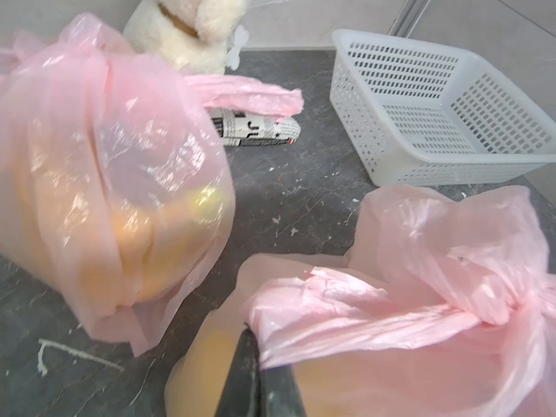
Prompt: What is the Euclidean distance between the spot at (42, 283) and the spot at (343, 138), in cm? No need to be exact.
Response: 43

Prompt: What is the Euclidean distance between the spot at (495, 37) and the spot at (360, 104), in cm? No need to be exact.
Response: 42

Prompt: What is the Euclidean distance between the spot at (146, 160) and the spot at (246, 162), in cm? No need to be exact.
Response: 21

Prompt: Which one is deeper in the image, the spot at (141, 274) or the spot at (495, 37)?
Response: spot at (495, 37)

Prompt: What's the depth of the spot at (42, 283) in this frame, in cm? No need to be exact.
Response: 27

